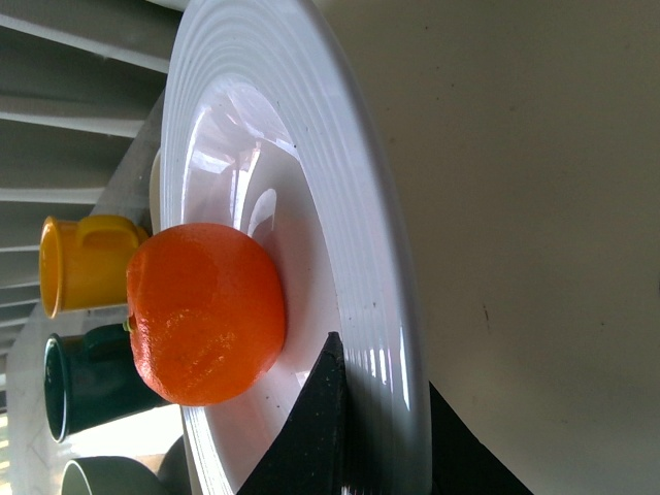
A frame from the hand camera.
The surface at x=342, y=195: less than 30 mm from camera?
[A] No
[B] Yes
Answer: [A] No
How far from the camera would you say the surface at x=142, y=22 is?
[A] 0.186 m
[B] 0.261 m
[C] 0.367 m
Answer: [B] 0.261 m
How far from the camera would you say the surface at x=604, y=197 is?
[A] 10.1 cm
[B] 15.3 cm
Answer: [A] 10.1 cm
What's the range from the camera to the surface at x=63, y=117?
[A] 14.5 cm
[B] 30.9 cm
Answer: [B] 30.9 cm
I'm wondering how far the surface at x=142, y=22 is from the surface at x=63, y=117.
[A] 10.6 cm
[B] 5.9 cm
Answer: [A] 10.6 cm
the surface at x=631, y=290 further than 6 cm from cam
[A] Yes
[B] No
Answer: [A] Yes
